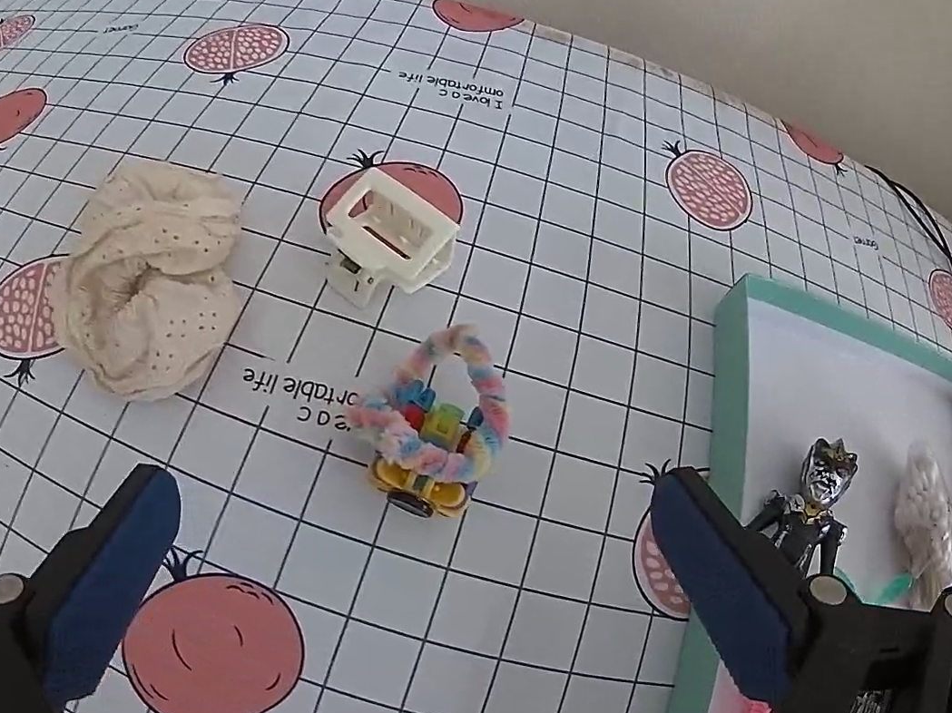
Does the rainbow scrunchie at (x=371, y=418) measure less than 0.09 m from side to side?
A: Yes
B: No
A

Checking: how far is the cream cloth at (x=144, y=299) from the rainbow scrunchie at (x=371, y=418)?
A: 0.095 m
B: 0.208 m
A

